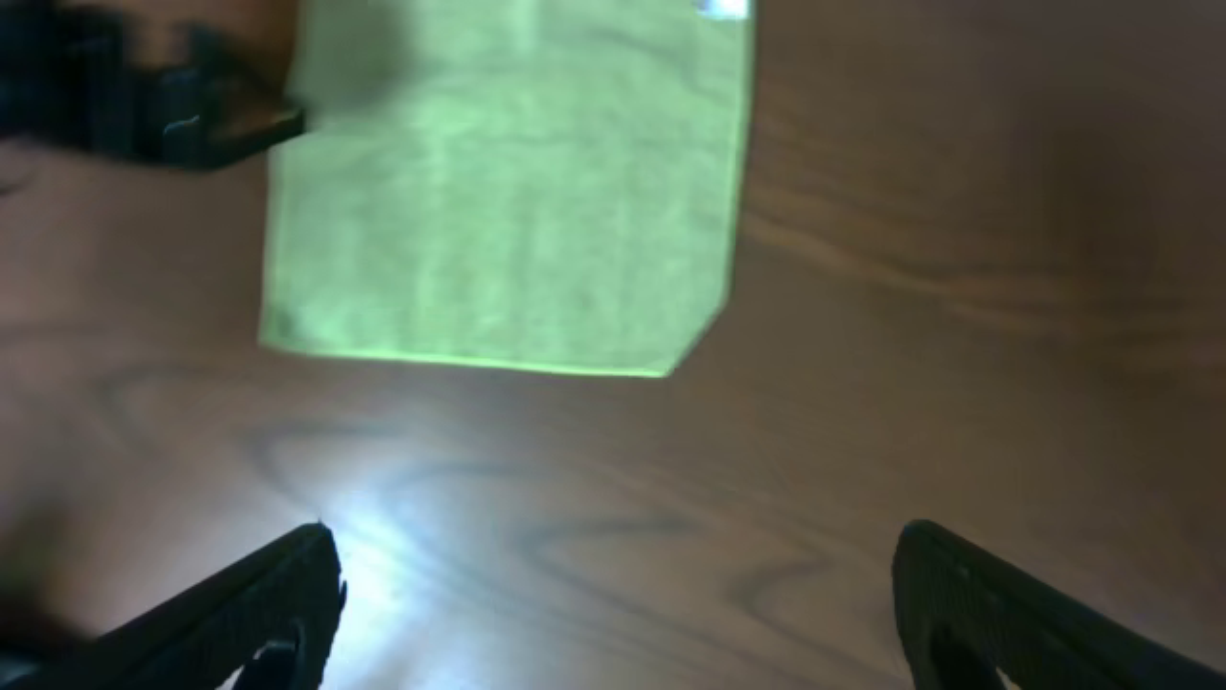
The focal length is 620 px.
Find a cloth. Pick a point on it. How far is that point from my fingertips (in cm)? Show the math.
Where the fingertips would meet: pixel (605, 570), depth ≈ 9.5 cm
Cloth: pixel (508, 179), depth ≈ 41.6 cm
Forward = object depth − fingertip depth = 41.6 − 9.5 = 32.1 cm
Right of the fingertips ≈ -6.6 cm
Down from the fingertips ≈ -14.4 cm
Straight-line distance = √(forward² + right² + down²) = √(32.1² + (-6.6)² + (-14.4)²) = 35.8 cm
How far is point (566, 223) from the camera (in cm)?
41.2
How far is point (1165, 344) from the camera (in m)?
0.40
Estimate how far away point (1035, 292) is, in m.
0.40
